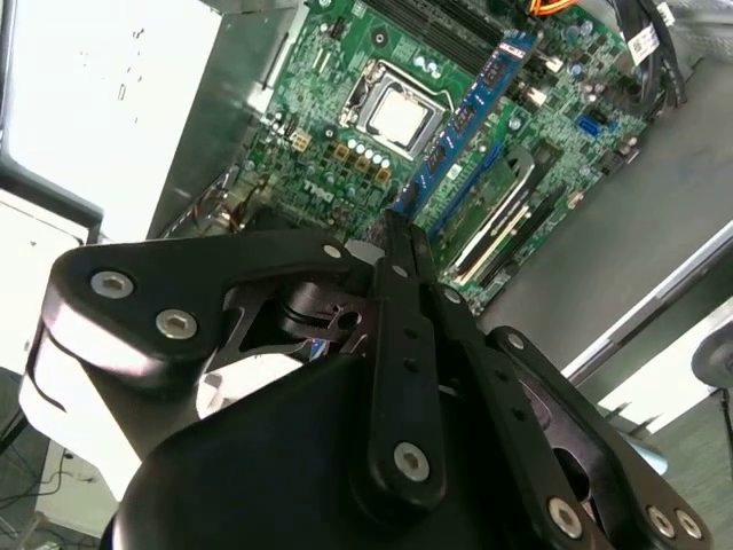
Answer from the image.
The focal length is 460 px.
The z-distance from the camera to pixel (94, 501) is 193.7 centimetres.
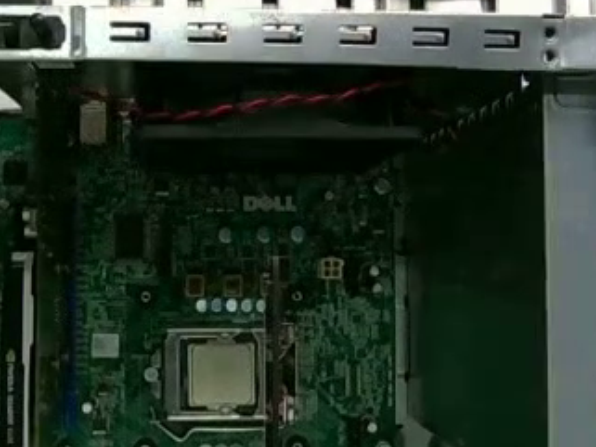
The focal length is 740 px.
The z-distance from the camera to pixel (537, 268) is 24.7 centimetres.
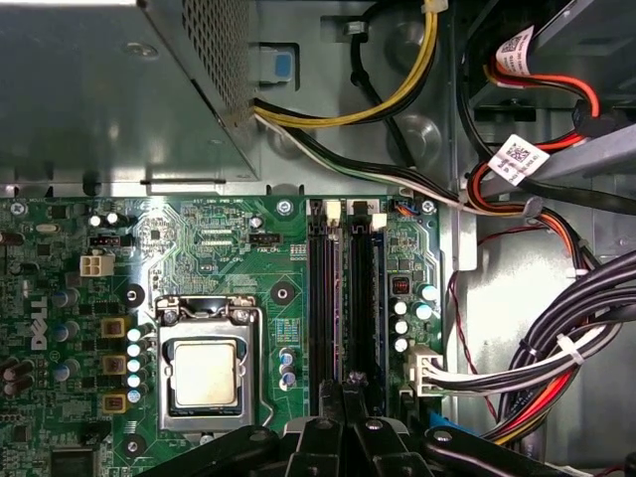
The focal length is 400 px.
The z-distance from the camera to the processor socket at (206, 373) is 19.3 centimetres.
